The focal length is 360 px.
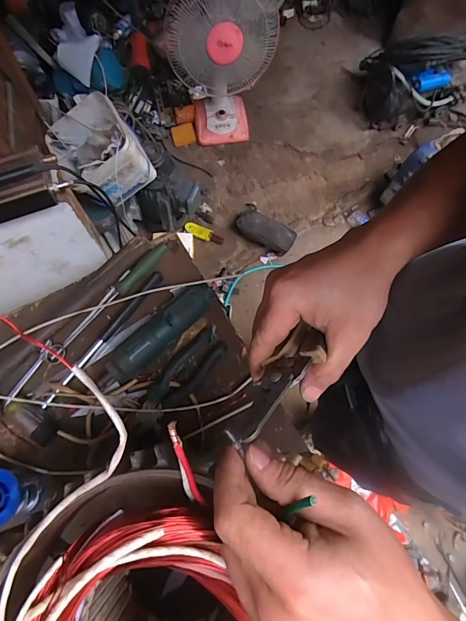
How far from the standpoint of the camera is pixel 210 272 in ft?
4.699

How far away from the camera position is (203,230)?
1.450 metres

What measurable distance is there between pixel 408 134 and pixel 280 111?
0.581 m

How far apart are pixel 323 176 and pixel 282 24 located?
0.937 meters

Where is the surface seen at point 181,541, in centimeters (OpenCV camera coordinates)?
(-3.5, 14.7, 23.4)

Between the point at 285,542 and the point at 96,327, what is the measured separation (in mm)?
450

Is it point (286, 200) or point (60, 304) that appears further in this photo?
point (286, 200)

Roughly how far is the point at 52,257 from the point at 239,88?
116.8cm

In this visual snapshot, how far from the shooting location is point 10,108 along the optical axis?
1.018 meters

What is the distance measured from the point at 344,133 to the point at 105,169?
111.4 centimetres

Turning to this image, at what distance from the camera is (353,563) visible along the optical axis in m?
0.177

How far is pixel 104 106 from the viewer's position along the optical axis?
99.8cm

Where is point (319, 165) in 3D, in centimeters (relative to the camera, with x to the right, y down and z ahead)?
(36.6, -64.1, 155.5)

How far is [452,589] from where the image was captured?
3.892ft

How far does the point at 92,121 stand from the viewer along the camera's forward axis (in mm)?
1021

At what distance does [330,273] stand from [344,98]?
1733mm

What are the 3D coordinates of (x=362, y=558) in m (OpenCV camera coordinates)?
(0.061, 0.118, 0.181)

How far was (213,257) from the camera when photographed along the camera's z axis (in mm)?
1438

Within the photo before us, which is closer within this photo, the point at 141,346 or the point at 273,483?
the point at 273,483

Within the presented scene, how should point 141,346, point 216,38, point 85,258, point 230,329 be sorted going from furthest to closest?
point 216,38 > point 85,258 > point 230,329 > point 141,346

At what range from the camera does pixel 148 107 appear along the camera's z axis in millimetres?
1588

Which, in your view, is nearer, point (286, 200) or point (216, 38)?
point (216, 38)

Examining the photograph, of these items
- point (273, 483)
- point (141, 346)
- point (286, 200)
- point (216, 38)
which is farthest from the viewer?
point (286, 200)
